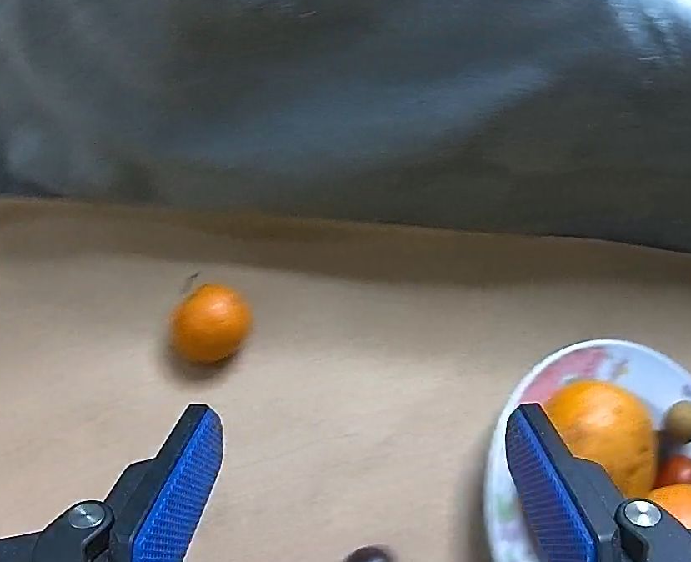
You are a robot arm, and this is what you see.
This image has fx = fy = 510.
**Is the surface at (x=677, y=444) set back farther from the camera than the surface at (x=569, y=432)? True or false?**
True.

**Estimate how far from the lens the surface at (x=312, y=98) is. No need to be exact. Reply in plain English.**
Around 21 centimeters.

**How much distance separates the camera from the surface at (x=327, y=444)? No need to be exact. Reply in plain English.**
Around 23 centimeters.

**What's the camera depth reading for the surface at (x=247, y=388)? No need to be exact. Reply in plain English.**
The surface at (x=247, y=388) sits about 24 centimeters away.

